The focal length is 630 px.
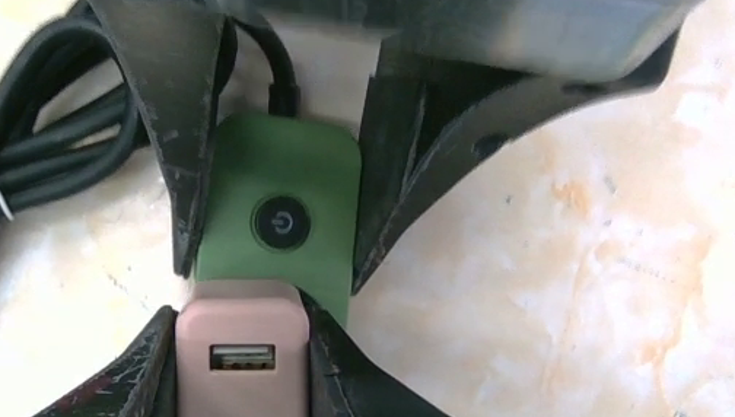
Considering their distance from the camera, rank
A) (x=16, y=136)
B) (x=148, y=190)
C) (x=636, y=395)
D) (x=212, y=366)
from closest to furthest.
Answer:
(x=212, y=366) < (x=16, y=136) < (x=148, y=190) < (x=636, y=395)

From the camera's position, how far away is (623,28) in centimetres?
5.3

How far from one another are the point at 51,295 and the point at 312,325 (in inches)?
4.42

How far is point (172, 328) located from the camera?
4.86 inches

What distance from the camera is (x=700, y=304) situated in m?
0.237

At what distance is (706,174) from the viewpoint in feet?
0.793

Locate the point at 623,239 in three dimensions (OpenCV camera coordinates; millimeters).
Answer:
(87, 11, 234)

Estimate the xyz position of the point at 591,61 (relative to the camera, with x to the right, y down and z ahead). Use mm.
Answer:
(19, -12, 58)

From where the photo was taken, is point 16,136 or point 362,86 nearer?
point 16,136

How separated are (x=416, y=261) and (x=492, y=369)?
4.5cm

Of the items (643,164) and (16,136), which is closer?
(16,136)

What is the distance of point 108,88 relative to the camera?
0.201 meters

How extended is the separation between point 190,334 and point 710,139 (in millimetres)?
205

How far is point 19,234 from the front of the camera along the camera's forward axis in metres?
0.193

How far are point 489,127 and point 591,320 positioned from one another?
0.118 m

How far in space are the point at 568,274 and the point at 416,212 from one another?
0.087 m

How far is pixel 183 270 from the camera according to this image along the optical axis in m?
0.180

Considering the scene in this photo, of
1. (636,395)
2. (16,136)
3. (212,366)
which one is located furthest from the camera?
(636,395)

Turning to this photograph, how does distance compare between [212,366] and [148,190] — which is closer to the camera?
[212,366]

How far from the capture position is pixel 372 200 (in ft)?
0.579

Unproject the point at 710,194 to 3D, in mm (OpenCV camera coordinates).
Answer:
(118, -4, 241)

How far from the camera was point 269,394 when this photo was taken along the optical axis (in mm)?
116

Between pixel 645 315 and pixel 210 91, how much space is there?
179 mm
